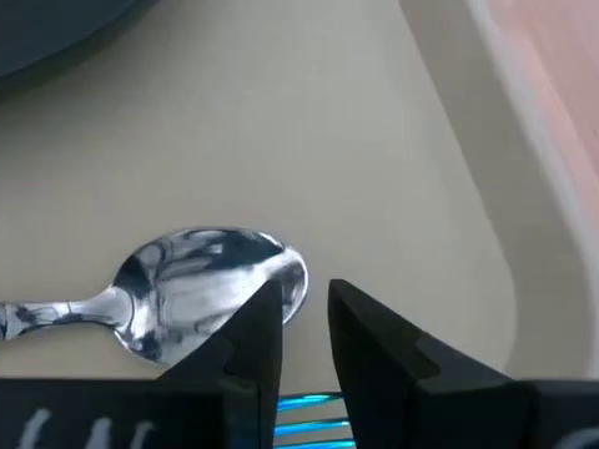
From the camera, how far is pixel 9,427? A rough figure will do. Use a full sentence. The distance between the lens and pixel 9,427 is 3 cm.
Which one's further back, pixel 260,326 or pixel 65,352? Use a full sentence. Of pixel 260,326 and pixel 65,352, the more distant from the viewpoint is pixel 65,352.
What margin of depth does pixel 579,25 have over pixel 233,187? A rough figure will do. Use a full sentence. The extra depth of pixel 579,25 over pixel 233,187 is 7 cm.
